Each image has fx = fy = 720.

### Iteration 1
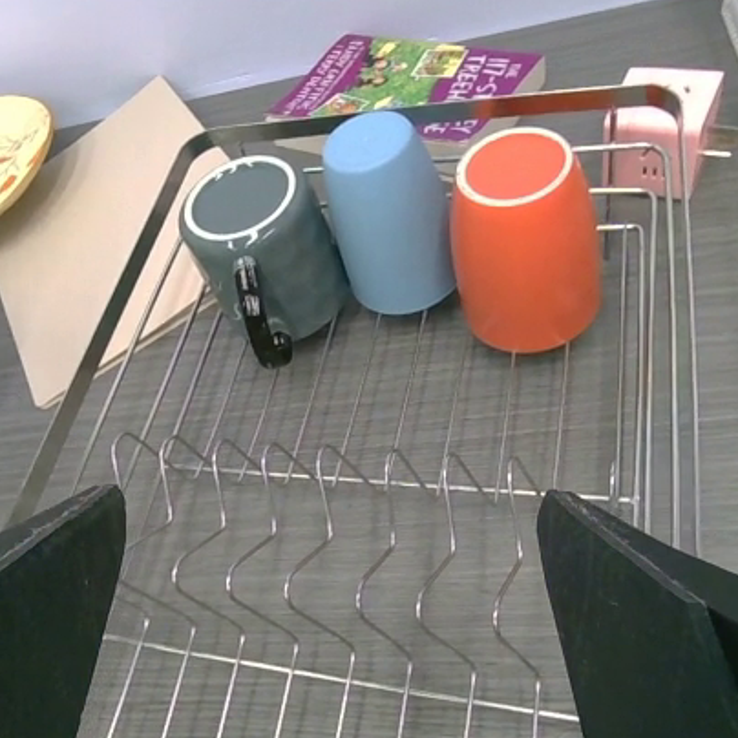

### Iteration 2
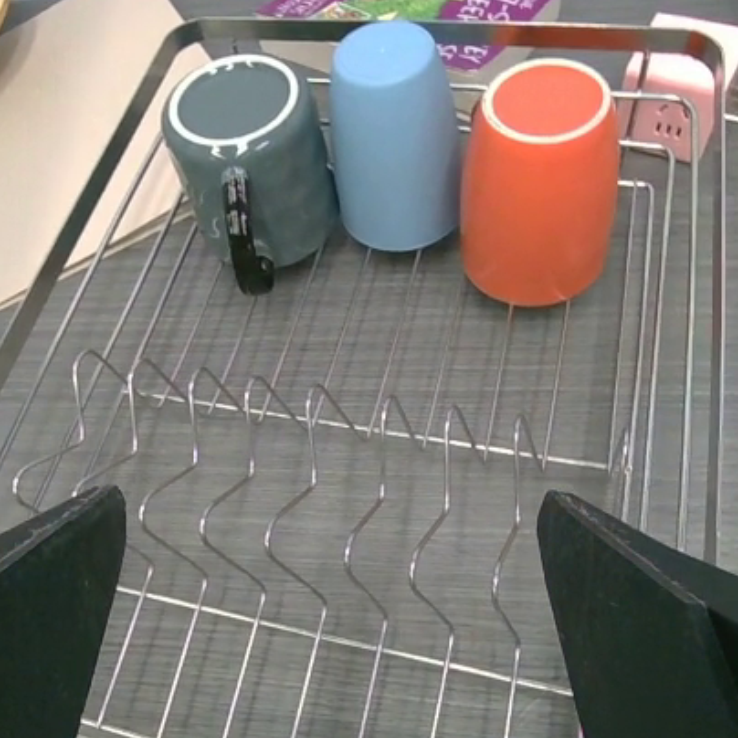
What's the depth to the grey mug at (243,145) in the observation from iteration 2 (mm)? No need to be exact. Approx. 363 mm
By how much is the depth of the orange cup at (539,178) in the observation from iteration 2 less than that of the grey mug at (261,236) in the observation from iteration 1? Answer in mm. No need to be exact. 79 mm
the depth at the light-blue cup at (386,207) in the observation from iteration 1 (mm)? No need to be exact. Approx. 400 mm
